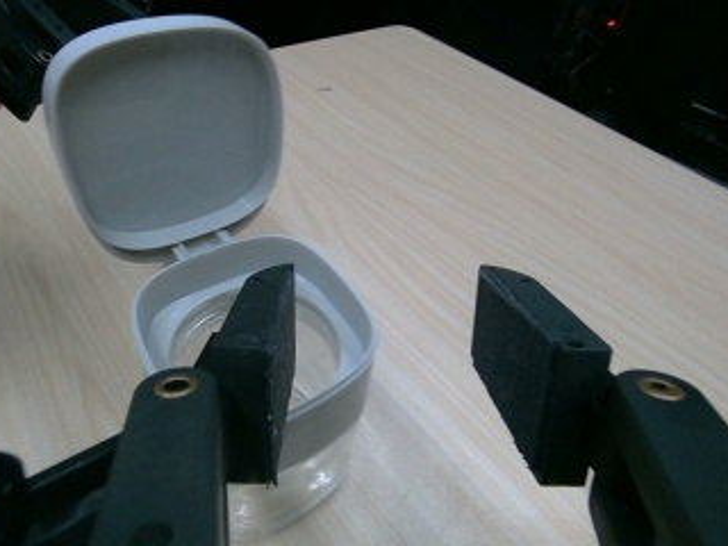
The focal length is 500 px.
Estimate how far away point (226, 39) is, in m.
0.154
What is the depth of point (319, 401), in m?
0.148
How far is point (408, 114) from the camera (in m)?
0.490
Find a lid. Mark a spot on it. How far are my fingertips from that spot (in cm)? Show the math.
Where the fingertips would meet: at (381, 301), depth ~ 11.2 cm
Lid: at (160, 87), depth ~ 15.4 cm
Forward = object depth - fingertip depth = 15.4 - 11.2 = 4.2 cm
Right of the fingertips ~ -6.6 cm
Down from the fingertips ~ -6.4 cm
Distance = sqrt(forward**2 + right**2 + down**2) = sqrt(4.2**2 + (-6.6)**2 + (-6.4)**2) = 10.1 cm
